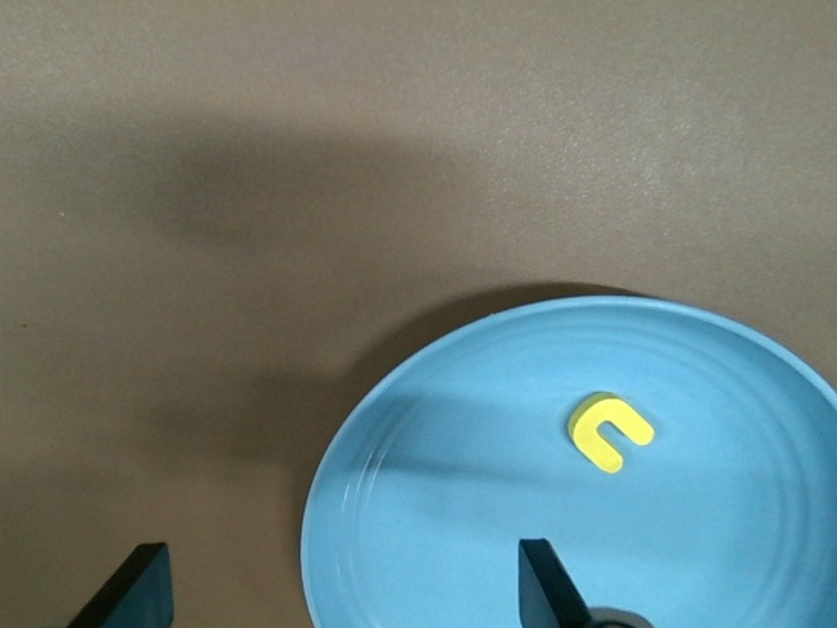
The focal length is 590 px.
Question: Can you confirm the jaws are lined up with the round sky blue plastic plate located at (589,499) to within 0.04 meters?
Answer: Nope.

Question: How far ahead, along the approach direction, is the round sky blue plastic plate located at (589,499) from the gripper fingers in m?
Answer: 0.052 meters.

